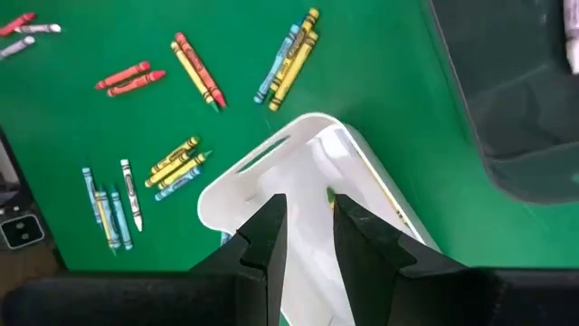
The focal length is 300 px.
hand lateral shift for the white tray near (272, 172): Left by 2.6 centimeters.
the white tray near (272, 172) forward separation from the gripper tips along the approach axis: 17.3 centimeters.
